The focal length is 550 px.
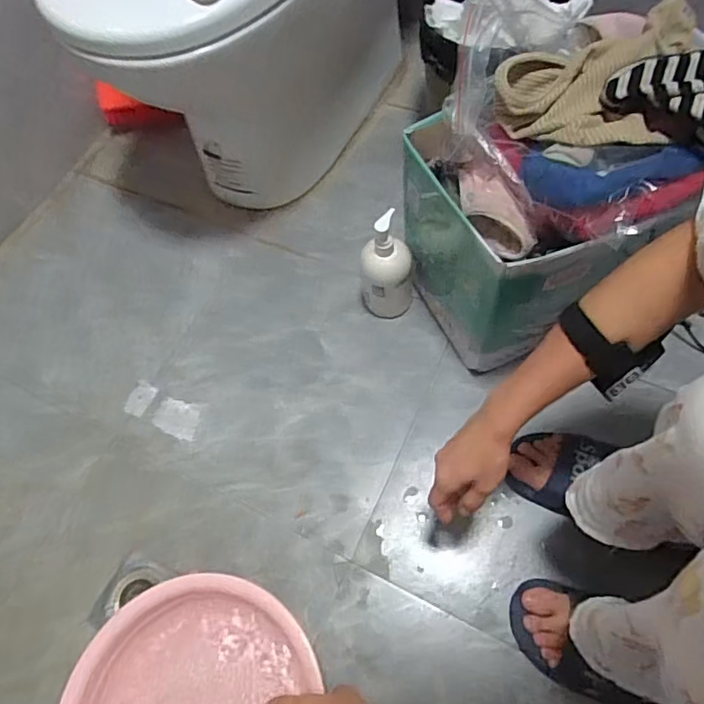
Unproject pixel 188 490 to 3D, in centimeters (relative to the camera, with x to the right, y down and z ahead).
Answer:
(-22.8, 19.1, 79.4)

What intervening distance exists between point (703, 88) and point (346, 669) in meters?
0.74

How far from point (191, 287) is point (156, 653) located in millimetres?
527

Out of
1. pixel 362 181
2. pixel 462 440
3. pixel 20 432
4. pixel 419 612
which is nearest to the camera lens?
pixel 462 440

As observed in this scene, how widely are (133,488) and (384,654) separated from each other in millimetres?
404

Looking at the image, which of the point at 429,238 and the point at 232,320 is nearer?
the point at 429,238

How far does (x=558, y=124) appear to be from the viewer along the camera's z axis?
1.894ft

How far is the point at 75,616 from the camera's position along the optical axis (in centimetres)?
74.3

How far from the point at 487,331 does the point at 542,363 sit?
222mm

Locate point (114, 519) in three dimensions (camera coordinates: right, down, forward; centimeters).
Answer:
(-32.7, 22.9, 78.9)

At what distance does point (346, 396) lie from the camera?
825 millimetres

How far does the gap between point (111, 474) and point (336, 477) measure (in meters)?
0.33

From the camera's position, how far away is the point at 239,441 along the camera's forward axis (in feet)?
2.69

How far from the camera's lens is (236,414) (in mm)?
838

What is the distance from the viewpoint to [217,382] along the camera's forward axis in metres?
0.86

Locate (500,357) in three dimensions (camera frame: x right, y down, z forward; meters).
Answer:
(0.215, 0.006, 0.794)

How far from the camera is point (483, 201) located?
0.62 m

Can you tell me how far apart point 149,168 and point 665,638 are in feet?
3.32

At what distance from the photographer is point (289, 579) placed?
2.399 feet

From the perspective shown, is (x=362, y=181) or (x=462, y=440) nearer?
(x=462, y=440)

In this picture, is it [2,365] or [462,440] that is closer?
[462,440]

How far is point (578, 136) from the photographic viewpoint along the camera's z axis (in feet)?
1.81

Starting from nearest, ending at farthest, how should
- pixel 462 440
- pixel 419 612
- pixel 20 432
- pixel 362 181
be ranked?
pixel 462 440 → pixel 419 612 → pixel 20 432 → pixel 362 181
